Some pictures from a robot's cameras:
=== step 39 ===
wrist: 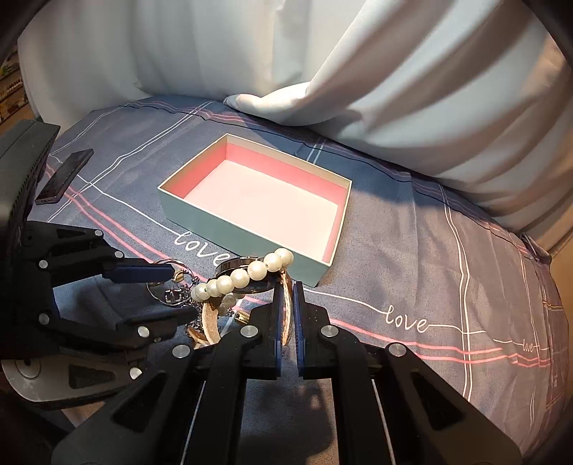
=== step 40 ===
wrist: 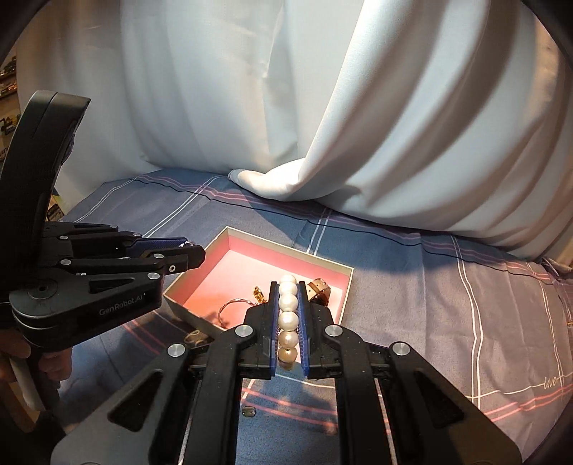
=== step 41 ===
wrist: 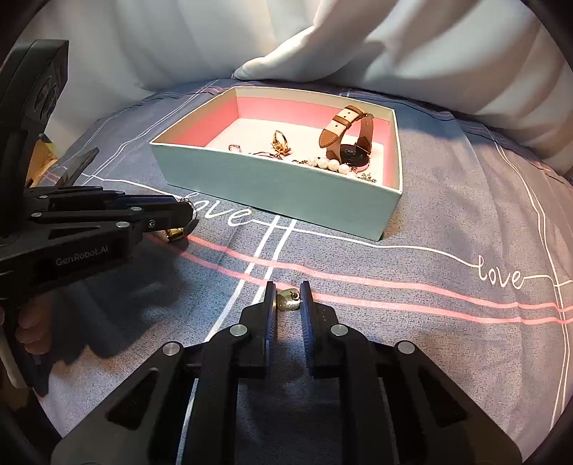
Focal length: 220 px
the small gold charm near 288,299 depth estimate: 12.3 centimetres
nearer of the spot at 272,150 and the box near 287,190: the box near 287,190
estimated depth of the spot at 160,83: 46.5 centimetres
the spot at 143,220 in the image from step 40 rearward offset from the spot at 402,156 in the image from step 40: 17.1 centimetres
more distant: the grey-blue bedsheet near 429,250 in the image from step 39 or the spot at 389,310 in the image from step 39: the grey-blue bedsheet near 429,250 in the image from step 39
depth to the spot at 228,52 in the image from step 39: 34.5 centimetres
